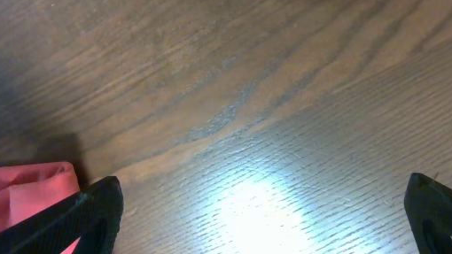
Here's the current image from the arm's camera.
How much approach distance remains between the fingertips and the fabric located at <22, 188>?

94 millimetres

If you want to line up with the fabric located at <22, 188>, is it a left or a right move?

Left

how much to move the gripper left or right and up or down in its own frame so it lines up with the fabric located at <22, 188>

Left: 182 millimetres / down: 85 millimetres

